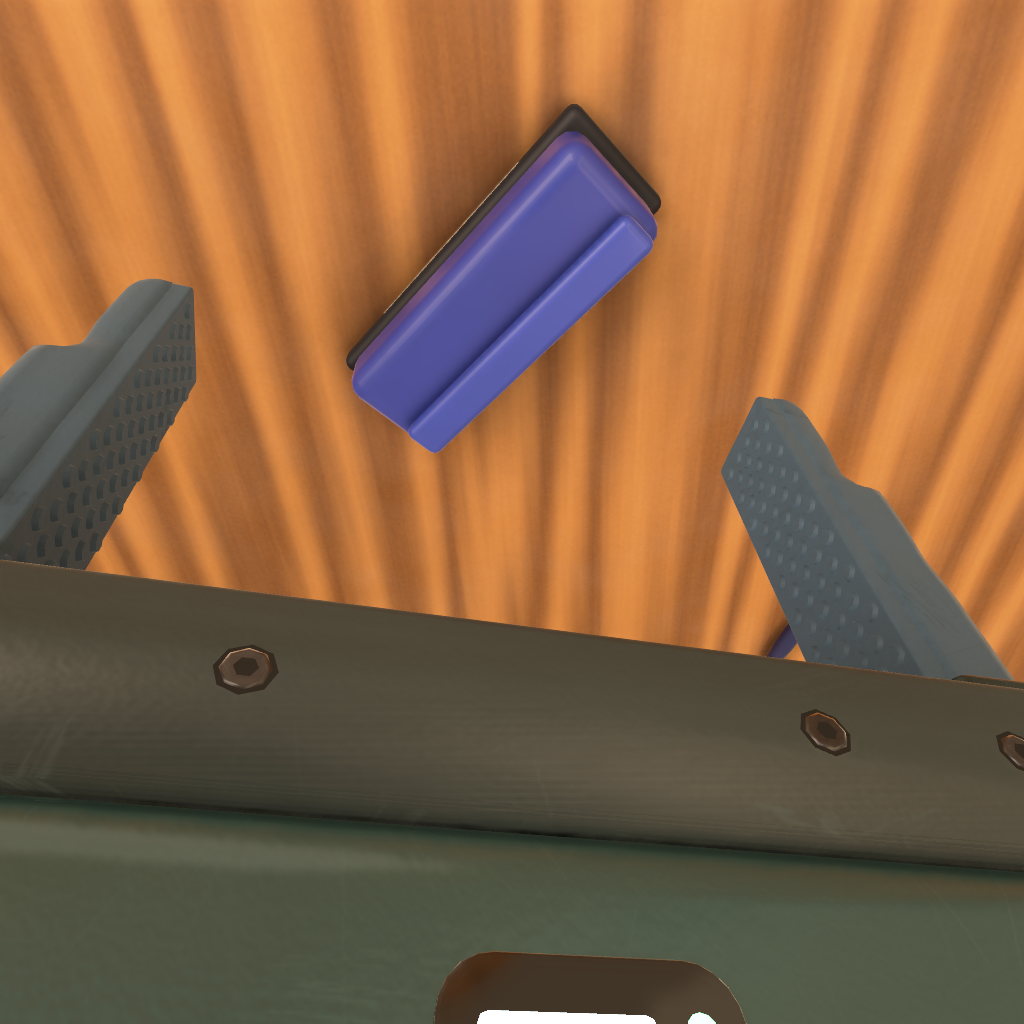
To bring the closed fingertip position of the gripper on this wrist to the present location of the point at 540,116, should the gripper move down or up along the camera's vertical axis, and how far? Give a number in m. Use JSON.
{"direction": "up", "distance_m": 0.132}

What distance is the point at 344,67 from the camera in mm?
283

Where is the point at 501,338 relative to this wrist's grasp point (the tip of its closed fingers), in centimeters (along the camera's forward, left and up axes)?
(15.3, -0.1, 4.6)

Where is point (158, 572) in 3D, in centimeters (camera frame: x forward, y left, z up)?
(43.8, 20.8, -3.6)

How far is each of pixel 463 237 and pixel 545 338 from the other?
0.058 m

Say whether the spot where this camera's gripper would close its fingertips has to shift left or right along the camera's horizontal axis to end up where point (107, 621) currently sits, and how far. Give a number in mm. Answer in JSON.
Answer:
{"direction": "left", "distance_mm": 26}

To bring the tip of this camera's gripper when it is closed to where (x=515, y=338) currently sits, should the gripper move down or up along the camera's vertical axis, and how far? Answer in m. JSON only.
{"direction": "up", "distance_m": 0.045}

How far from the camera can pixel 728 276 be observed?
0.340m

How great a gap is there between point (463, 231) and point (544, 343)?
0.198 ft

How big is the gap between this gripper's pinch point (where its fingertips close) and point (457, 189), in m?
0.196

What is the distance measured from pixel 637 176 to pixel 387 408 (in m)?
0.141

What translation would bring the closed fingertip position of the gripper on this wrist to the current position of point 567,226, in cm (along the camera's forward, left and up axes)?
(13.2, -2.7, 8.3)

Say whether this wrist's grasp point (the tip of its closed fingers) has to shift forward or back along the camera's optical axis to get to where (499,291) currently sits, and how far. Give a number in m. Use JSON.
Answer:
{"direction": "forward", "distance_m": 0.146}

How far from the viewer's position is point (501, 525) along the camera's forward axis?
1.400ft

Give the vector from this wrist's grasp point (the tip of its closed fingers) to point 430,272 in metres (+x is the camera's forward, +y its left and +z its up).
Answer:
(0.171, 0.030, 0.078)

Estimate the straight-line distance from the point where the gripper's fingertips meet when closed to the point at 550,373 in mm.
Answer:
222

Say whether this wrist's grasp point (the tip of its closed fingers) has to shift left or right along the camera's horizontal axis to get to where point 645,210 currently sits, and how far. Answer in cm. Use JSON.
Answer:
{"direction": "right", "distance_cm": 5.7}

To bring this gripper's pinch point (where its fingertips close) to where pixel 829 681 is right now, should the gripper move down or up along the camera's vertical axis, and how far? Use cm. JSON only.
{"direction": "down", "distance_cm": 4.1}

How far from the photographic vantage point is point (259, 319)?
344 mm

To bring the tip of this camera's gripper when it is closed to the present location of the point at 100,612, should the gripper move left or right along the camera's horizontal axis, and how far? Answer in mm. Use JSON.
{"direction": "left", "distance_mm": 27}
